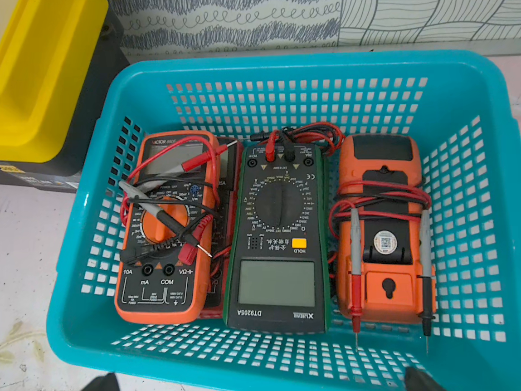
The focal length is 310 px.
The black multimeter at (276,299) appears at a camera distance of 25 centimetres.
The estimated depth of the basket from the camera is 28 centimetres.
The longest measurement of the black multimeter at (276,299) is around 17 centimetres.
